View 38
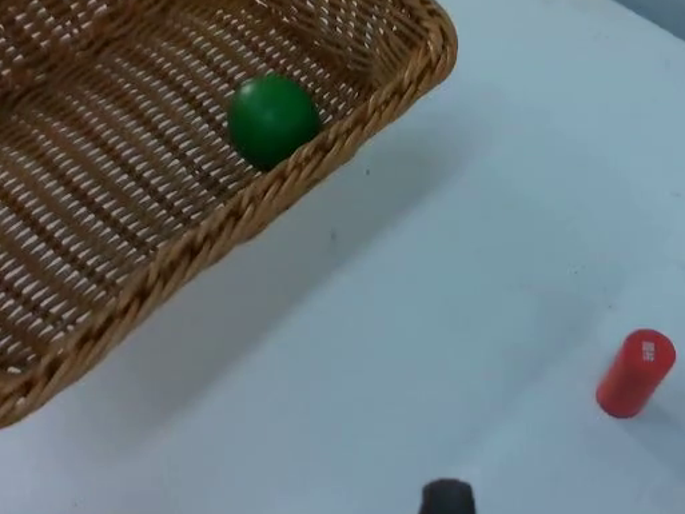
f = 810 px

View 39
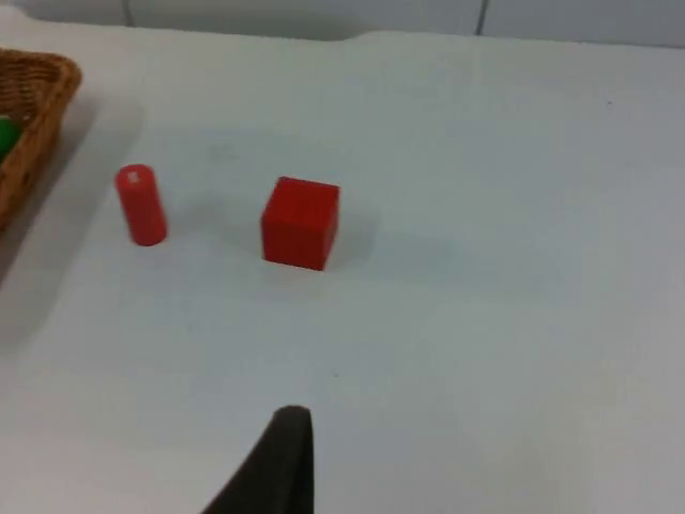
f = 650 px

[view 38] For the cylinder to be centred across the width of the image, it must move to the left.
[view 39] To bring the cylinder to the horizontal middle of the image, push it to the right.
